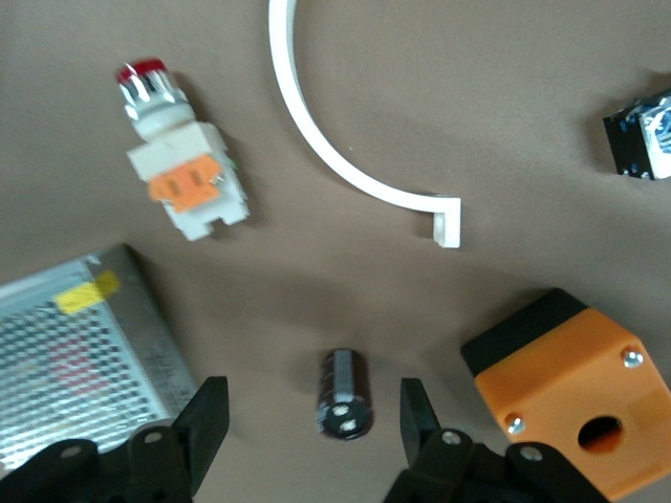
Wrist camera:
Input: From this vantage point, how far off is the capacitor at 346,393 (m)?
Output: Roughly 0.198 meters
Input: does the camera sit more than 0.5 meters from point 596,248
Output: No
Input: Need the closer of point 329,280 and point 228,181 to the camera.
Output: Point 228,181
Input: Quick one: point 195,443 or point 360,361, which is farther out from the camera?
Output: Point 360,361
